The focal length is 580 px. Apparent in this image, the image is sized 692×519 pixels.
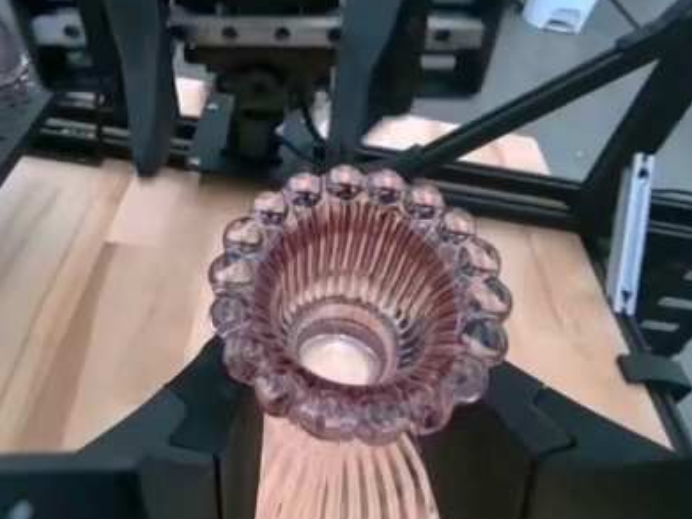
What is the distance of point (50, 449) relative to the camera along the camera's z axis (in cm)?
35.5

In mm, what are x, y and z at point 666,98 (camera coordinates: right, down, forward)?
(283, -144, 535)

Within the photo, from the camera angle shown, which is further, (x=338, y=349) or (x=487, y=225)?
(x=487, y=225)

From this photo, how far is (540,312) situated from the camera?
549 mm

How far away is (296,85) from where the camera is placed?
236mm

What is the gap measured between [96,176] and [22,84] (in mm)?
163

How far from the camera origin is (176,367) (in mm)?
419

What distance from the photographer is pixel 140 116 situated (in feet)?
0.531

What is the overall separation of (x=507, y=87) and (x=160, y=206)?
279.1 centimetres

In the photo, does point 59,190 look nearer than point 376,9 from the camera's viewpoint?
No

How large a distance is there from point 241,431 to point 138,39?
14.7 centimetres

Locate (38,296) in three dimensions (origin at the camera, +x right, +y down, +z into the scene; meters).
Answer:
(-0.246, 0.030, 0.434)

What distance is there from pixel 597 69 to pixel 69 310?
49.0cm

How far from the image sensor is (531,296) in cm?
56.2

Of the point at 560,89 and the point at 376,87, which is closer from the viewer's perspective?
the point at 376,87

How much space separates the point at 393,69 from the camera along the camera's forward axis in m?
0.198

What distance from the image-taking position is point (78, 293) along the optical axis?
44.6 centimetres
